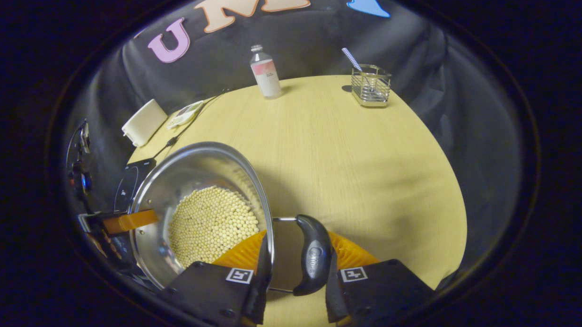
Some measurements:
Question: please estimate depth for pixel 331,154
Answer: 24.8 centimetres

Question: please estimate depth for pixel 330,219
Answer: 18.4 centimetres

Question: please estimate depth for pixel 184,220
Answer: 18.7 centimetres

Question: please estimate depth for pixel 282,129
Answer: 30.8 centimetres

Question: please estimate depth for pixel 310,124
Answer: 30.5 centimetres

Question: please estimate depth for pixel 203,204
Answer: 20.2 centimetres

